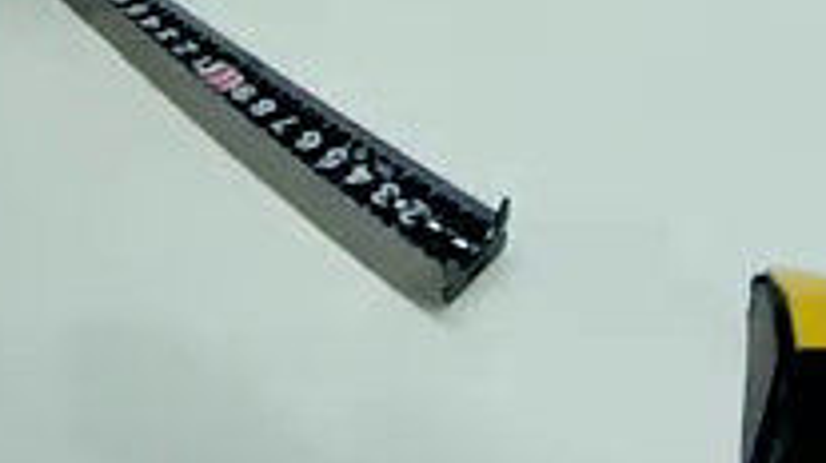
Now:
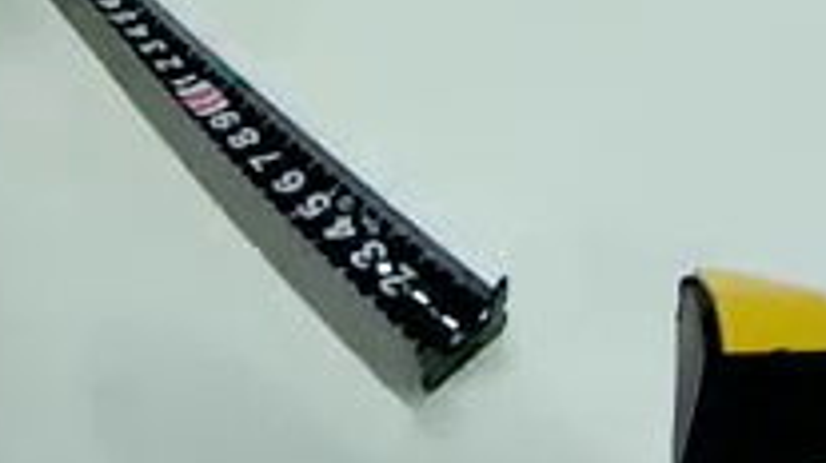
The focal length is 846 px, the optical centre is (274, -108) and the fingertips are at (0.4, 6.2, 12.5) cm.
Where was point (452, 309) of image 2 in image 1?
[467, 233]
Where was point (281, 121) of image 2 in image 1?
[295, 92]
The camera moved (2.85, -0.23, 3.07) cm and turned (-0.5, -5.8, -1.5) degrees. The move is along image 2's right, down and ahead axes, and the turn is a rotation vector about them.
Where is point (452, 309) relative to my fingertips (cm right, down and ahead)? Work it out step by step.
In image 1: (467, 233)
Lens distortion: large, but it has little effect on this depth
Corrected for the turn = (467, 233) rotated by (0.5, 5.8, 1.5) degrees = (549, 240)
Parallax in x = 549 - 452 = 97 px
Pixels from centre = 549 - 274 = 275 px
Depth = (focal length · move right - pixels from centre · move ahead) / parallax = (846 · 2.85 - 275 · 3.07) / 97 = (2411.1 - 844.25) / 97 = 1566.85 / 97 = 16.2 cm
Right of the camera ≈ 3.8 cm
Down from the camera ≈ 8.9 cm
From the fingertips = (right, down, depth) - fingertips = (3.8, 8.9, 16.2) - (0.4, 6.2, 12.5) = (3.4, 2.7, 3.7) cm
Between the fingers? no
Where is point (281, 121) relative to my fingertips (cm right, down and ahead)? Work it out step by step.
In image 1: (295, 92)
Lens distortion: small
Corrected for the turn = (295, 92) rotated by (0.5, 5.8, 1.5) degrees = (376, 87)
Parallax in x = 376 - 281 = 95 px
Pixels from centre = 376 - 274 = 102 px
Depth = (focal length · move right - pixels from centre · move ahead) / parallax = (846 · 2.85 - 102 · 3.07) / 95 = (2411.1 - 313.14) / 95 = 2097.96 / 95 = 22.1 cm
Right of the camera = (x - centre x) · depth / focal length = (281 - 274) · 22.1 / 846 = 0.2 cm
Down from the camera = (y - centre y) · depth / focal length = (121 - (-108)) · 22.1 / 846 = 6.0 cm
From the fingertips = (right, down, depth) - fingertips = (0.2, 6.0, 22.1) - (0.4, 6.2, 12.5) = (-0.2, -0.2, 9.6) cm
Between the fingers? no
